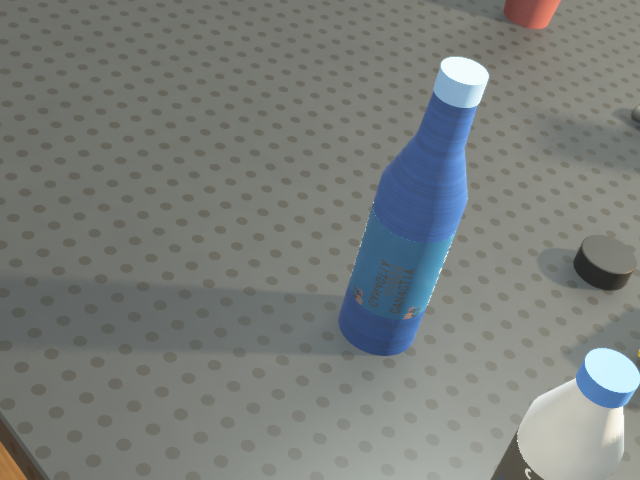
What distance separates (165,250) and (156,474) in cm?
20.4

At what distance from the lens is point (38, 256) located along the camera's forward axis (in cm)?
73.9

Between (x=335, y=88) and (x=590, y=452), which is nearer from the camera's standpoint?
(x=590, y=452)

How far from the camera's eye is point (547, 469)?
541 mm

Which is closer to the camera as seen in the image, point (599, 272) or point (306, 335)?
point (306, 335)

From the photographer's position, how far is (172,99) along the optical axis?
919mm

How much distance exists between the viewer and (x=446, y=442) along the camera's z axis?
0.685m

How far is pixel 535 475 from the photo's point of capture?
1.803 feet

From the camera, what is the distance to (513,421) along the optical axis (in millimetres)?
711

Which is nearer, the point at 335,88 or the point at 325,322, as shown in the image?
the point at 325,322

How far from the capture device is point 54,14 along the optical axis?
985 mm

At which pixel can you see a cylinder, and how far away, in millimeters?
[604, 262], 832 millimeters

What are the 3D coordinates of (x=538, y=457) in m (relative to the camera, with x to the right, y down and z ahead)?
(0.120, 0.119, 0.543)

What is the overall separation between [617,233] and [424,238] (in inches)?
12.54

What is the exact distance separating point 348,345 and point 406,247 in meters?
0.110

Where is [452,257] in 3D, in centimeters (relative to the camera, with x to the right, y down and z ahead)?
(11.1, 1.5, 83.1)

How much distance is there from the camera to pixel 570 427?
1.736ft

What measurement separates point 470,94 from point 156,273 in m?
0.286
